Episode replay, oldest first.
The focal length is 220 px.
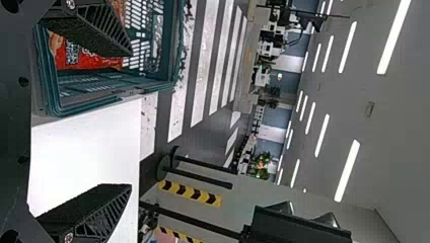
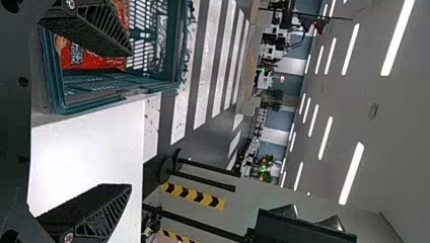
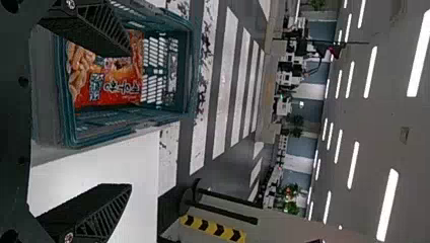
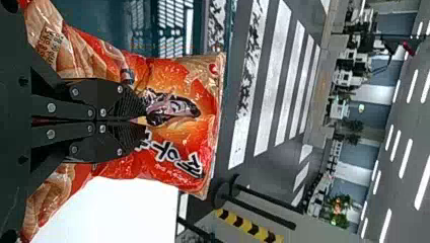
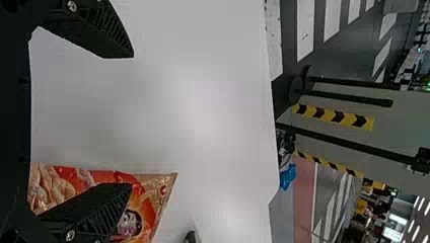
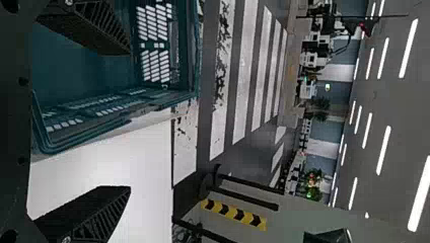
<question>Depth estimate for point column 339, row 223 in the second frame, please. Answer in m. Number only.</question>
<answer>1.76</answer>
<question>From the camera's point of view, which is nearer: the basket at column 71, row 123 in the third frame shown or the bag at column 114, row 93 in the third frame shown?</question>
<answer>basket</answer>
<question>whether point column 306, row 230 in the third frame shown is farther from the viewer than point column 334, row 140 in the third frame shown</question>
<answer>No.</answer>
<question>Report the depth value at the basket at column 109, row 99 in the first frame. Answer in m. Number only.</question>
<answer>0.30</answer>
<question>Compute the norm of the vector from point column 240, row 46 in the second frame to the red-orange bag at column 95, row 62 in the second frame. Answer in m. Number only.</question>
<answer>5.49</answer>
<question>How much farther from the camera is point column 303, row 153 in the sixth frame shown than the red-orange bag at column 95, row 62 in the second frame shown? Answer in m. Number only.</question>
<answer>13.68</answer>
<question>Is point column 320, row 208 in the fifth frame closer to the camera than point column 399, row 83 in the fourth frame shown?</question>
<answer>Yes.</answer>
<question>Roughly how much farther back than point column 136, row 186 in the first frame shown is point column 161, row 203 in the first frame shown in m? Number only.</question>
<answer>2.05</answer>
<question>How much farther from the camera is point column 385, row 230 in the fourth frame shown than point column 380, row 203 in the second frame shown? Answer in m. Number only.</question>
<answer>3.81</answer>
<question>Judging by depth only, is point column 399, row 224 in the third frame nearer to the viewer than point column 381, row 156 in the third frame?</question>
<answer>Yes.</answer>
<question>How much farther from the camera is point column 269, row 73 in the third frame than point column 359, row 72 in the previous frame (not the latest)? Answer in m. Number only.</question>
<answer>2.30</answer>
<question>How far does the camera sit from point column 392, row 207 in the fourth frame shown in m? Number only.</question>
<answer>6.79</answer>
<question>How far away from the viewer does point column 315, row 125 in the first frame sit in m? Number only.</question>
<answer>7.33</answer>
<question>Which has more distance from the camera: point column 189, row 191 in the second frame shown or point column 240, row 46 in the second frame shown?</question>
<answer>point column 240, row 46 in the second frame shown</answer>
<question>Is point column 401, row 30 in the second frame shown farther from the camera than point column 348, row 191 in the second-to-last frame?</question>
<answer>No.</answer>
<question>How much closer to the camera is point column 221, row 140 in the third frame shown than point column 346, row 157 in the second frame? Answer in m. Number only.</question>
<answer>0.61</answer>
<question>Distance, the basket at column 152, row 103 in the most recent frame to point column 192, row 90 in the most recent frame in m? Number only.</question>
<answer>0.11</answer>
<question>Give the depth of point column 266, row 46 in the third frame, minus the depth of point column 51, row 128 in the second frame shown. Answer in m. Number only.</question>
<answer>5.78</answer>
